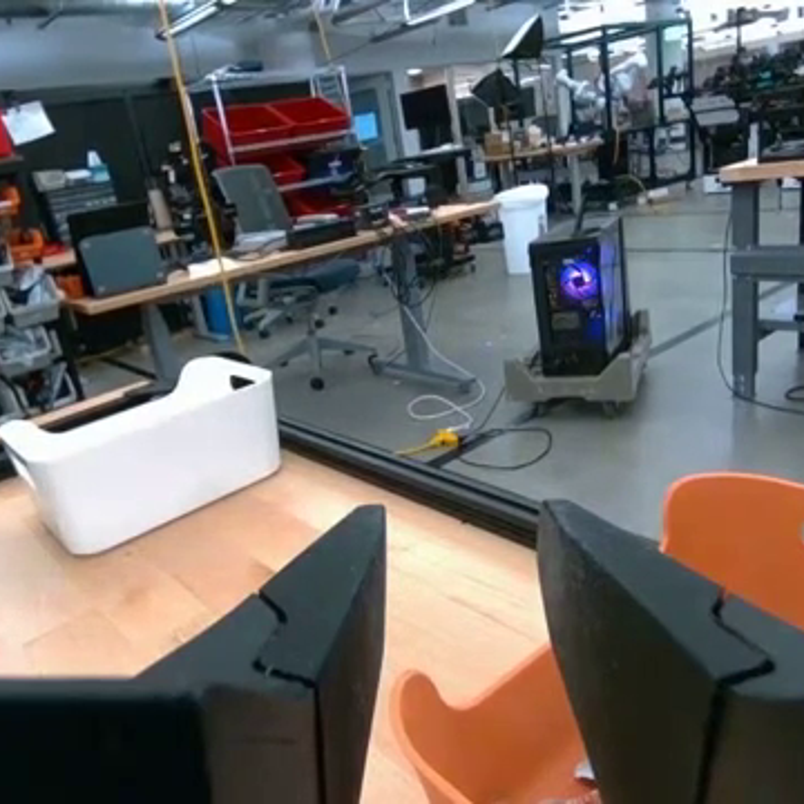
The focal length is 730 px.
Q: How far must I push the gripper forward so the fingertips line up with the orange bin near [492, 749]?
A: 10.7 cm
Q: Please report the up or down distance, in the wrist camera image, between the gripper's pointing line and the orange bin near [492, 749].
A: down by 15.4 cm
Q: Should the hand be moved left or right to match up with the orange bin near [492, 749]?
A: right
